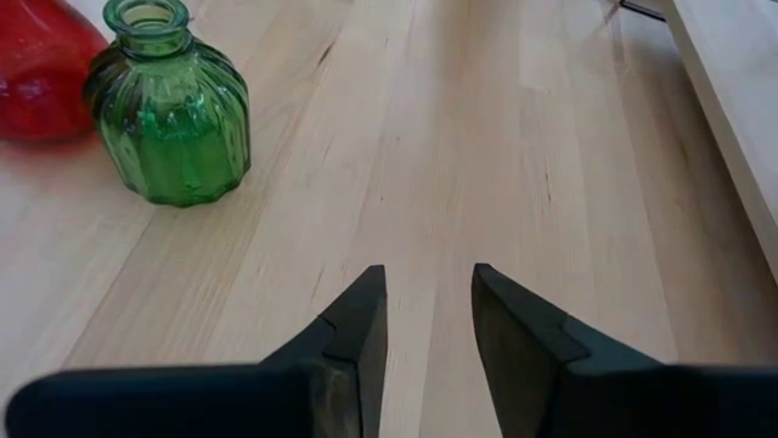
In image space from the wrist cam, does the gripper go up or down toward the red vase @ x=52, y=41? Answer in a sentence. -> That's a move up.
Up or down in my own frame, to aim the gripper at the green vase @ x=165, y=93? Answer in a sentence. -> In the gripper's frame, pointing straight at the green vase @ x=165, y=93 requires the gripper to move up.
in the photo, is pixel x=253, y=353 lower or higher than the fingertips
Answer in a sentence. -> In the photo, pixel x=253, y=353 appears lower than the fingertips.
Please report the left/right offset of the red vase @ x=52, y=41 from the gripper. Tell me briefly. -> Roughly 15.7 centimeters to the left for the red vase @ x=52, y=41.
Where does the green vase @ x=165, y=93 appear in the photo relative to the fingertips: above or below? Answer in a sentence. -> The green vase @ x=165, y=93 appears above the fingertips in the photo.
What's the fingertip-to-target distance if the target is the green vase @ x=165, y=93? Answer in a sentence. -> I'd put it at 12.7 centimeters.
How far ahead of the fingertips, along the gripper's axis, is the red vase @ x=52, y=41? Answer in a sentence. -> The red vase @ x=52, y=41 is 9.2 centimeters ahead.
